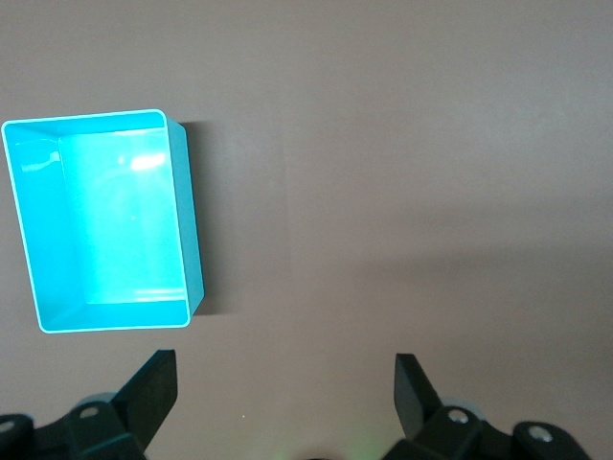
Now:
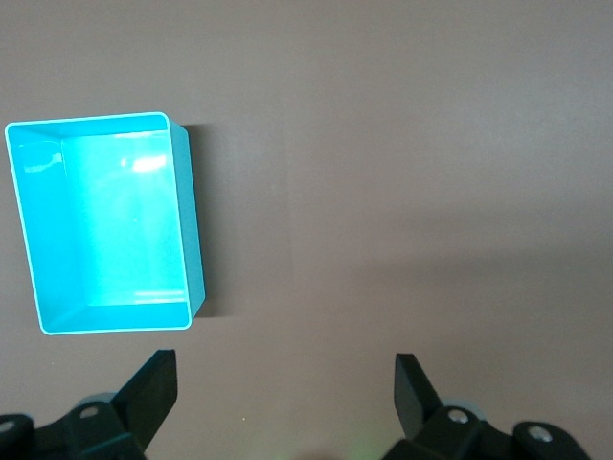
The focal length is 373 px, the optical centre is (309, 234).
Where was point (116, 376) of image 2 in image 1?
[116, 374]
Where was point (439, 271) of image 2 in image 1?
[438, 268]
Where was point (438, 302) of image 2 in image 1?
[437, 299]
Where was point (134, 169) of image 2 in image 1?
[132, 167]
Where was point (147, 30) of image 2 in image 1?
[143, 27]
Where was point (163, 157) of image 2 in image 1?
[161, 155]
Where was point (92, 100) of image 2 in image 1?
[89, 98]
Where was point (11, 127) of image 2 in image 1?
[7, 126]
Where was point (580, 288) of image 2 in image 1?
[580, 284]
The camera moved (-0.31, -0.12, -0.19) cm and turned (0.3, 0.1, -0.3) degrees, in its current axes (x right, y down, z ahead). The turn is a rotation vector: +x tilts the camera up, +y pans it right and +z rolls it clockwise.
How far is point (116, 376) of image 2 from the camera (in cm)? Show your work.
In image 1: (116, 374)
Lens distortion: small
Corrected for the turn = (116, 374) rotated by (-0.3, -0.1, 0.3) degrees = (114, 375)
Shift in x = 114 - 116 = -2 px, too small to triangulate
Estimated depth ≈ 68.8 cm
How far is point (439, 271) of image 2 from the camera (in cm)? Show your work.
In image 1: (438, 268)
Lens distortion: small
Corrected for the turn = (438, 268) rotated by (-0.3, -0.1, 0.3) degrees = (437, 271)
Shift in x = 437 - 439 = -2 px, too small to triangulate
Estimated depth ≈ 63.9 cm
